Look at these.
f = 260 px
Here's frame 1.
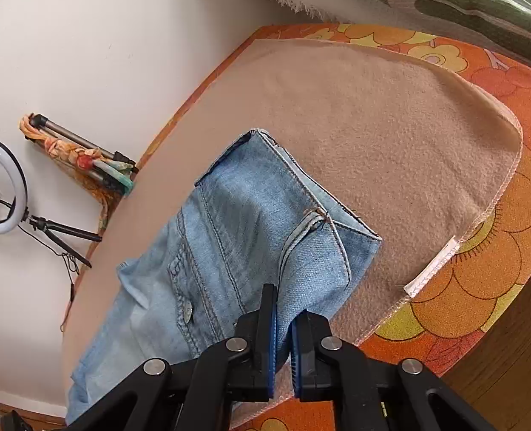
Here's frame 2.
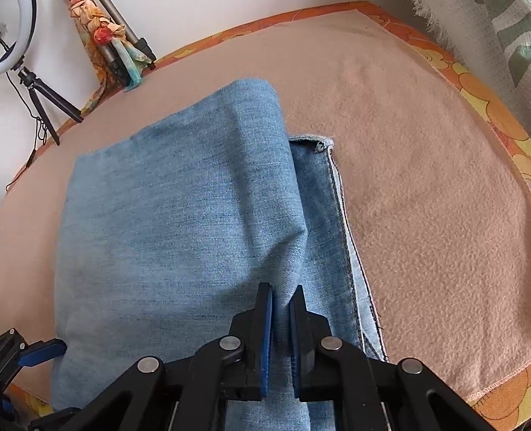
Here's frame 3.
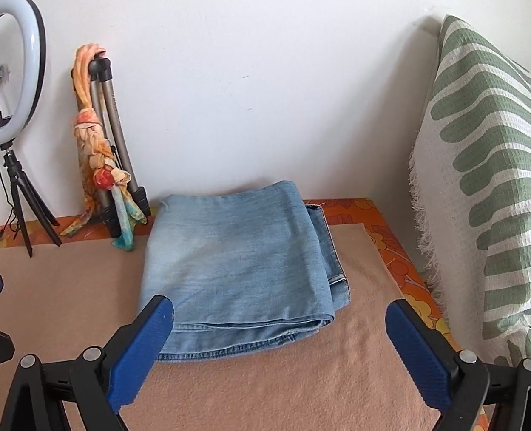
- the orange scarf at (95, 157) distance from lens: 30 cm
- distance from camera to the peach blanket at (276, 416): 21 cm
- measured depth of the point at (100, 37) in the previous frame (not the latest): 30 cm
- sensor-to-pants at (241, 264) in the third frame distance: 33 cm
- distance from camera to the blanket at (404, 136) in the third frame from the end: 17 cm
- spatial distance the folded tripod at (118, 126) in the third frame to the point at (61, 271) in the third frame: 26 cm
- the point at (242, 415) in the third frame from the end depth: 15 cm
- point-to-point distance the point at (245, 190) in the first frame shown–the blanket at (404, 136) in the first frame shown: 12 cm
